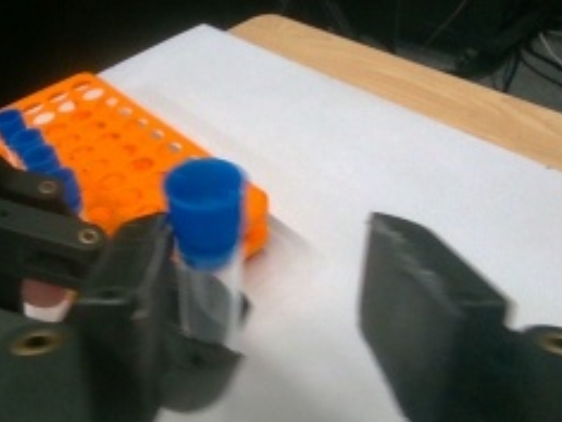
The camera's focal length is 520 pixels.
pixel (75, 10) vs pixel (1, 256) nearer:
Pixel (1, 256)
est. distance pixel (75, 10) to the tube at (205, 265):
112 centimetres
distance from pixel (317, 137) to pixel (263, 220):
13 centimetres
